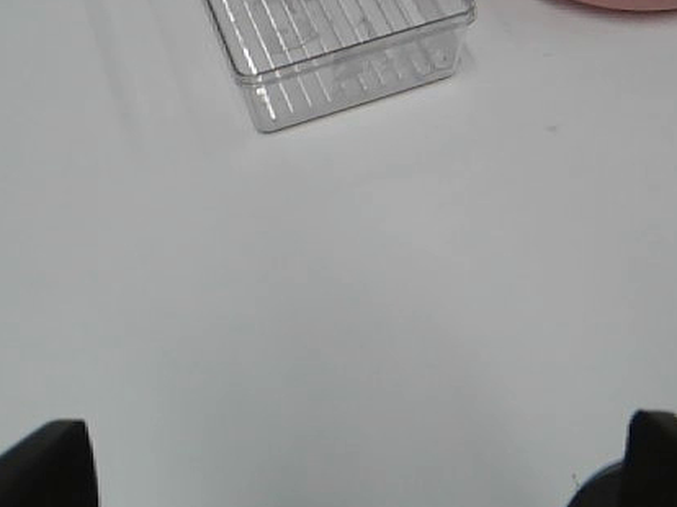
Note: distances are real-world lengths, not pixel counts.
The distance separating pixel <641, 295> and pixel <587, 349> is roughly 4.1 centimetres.
The distance separating pixel <599, 468> and pixel <82, 35> is roughly 37.9 centimetres.
The distance separating pixel <506, 234> and pixel <551, 358> is roughly 7.0 centimetres.
The camera sees pixel <82, 35> at a depth of 49.5 centimetres.
The distance from the camera to pixel <134, 179> is 43.7 centimetres.
From the lens, pixel <641, 295> is about 38.6 centimetres away.
Of pixel <599, 468> and pixel <506, 234>, the camera is closer to pixel <599, 468>.
From where the picture was taken, pixel <551, 358> is about 37.1 centimetres away.
